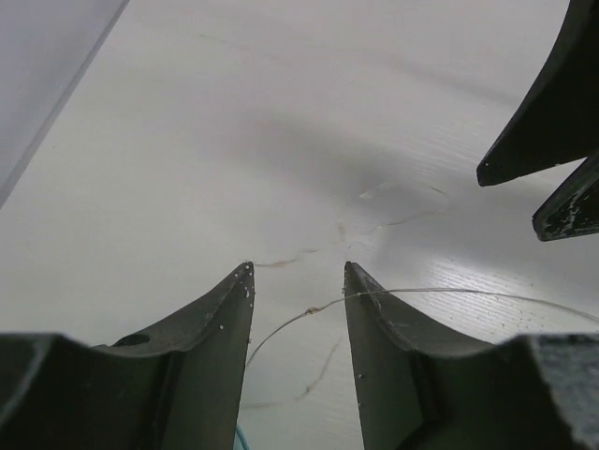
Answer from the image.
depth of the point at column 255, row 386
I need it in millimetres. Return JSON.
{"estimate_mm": 297}
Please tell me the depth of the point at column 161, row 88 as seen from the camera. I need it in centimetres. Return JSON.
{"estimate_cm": 37.1}
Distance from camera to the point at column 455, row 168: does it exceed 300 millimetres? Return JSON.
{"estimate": true}
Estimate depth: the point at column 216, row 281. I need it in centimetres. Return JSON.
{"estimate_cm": 31.9}
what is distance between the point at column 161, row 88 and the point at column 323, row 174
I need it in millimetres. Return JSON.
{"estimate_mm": 189}
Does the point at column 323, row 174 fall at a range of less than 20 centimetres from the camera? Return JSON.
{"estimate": false}
